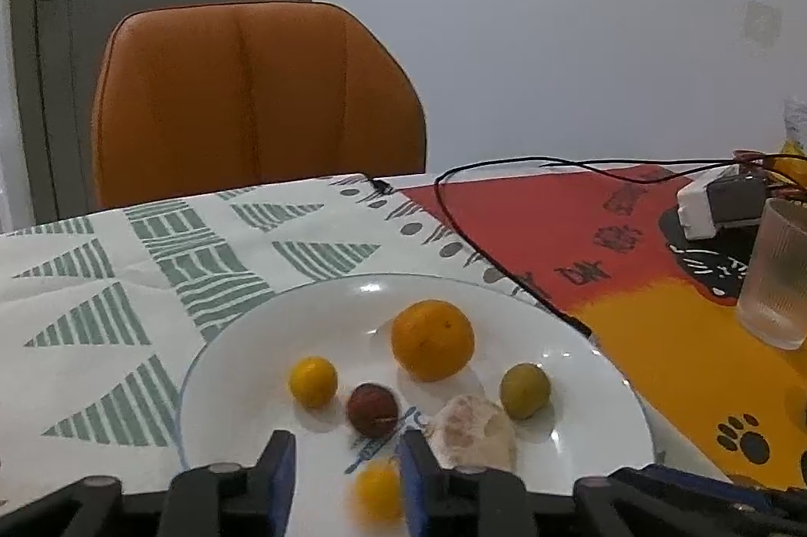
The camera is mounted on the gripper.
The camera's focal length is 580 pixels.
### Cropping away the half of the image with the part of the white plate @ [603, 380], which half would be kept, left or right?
Left.

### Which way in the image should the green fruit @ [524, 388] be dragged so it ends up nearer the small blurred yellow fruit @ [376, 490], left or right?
Left.

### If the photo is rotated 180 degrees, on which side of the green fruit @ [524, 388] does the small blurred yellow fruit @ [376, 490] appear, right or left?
Right.

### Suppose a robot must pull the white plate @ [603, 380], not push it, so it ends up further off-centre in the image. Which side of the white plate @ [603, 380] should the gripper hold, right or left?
Right.

